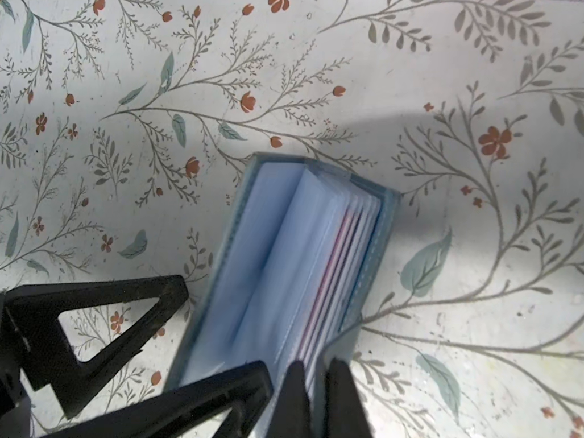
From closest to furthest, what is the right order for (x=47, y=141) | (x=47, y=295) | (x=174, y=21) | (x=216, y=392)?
(x=216, y=392)
(x=47, y=295)
(x=174, y=21)
(x=47, y=141)

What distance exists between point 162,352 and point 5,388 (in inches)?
4.11

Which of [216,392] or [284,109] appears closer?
[216,392]

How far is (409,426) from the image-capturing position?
0.580ft

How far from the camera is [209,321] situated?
5.92 inches

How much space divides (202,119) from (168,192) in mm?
50

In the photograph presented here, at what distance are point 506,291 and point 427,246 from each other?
0.116ft

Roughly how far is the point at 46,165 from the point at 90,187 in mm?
60

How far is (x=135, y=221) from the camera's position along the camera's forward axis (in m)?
0.268

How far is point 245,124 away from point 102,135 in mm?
128

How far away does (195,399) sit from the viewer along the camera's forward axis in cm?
13.2

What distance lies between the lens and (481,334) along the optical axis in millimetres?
162

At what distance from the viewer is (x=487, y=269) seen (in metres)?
0.160

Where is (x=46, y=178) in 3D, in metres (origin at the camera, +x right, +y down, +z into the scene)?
(-0.194, -0.032, 0.320)

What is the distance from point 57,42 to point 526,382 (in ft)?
1.279

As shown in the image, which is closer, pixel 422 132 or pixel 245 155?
pixel 422 132

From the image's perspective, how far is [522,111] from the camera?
0.152 m

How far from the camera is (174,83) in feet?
0.833

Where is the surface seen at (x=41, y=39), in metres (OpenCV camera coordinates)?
(-0.217, -0.148, 0.334)

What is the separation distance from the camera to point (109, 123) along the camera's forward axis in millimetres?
285

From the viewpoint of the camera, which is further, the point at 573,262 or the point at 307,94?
the point at 307,94

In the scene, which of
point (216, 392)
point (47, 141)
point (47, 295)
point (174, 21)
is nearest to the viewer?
point (216, 392)

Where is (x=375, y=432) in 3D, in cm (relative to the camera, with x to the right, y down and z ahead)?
(3.9, 8.9, 18.5)
